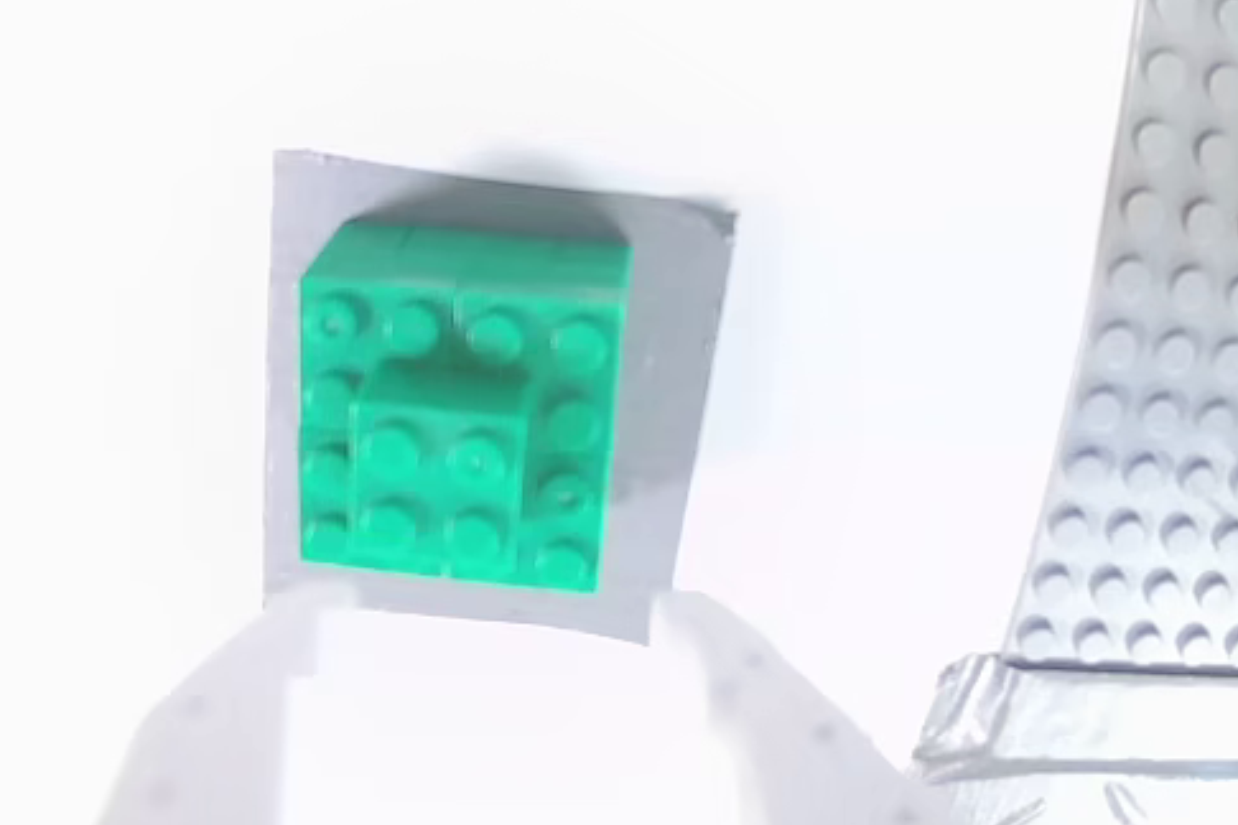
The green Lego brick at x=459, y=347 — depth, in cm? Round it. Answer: Roughly 14 cm.
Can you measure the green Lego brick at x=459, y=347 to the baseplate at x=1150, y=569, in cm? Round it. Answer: Roughly 9 cm.
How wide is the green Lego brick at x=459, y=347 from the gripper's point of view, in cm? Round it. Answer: Roughly 3 cm.
